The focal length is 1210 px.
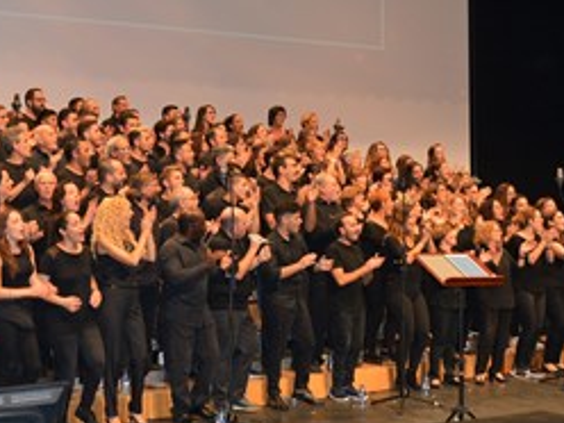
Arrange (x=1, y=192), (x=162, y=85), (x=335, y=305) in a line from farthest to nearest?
(x=162, y=85)
(x=335, y=305)
(x=1, y=192)

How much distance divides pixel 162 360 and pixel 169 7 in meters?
3.98

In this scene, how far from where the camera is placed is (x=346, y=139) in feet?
39.2

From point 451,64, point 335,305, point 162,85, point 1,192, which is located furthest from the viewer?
point 451,64

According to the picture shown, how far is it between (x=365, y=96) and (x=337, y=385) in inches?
178

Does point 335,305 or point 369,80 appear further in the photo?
point 369,80

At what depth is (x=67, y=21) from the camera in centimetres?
1105

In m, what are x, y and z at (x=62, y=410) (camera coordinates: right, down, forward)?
(-0.84, 0.76, 4.61)

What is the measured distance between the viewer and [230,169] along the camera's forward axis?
911 cm

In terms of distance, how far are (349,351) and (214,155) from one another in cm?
189

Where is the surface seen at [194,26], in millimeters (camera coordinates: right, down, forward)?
(-874, -1858, 12005)

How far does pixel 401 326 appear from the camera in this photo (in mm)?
9940

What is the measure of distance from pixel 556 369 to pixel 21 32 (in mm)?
5744

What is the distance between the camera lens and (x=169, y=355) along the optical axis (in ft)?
27.9

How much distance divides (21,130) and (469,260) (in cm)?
344

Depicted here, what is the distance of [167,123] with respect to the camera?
1040 cm

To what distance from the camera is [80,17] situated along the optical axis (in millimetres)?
11153

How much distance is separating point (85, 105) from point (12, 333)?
98.4 inches

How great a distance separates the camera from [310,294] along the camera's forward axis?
972 cm

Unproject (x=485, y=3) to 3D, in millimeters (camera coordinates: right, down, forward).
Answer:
(2496, -2575, 15149)

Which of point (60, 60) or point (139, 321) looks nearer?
point (139, 321)

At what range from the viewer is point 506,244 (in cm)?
1139

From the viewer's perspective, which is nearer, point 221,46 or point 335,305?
point 335,305
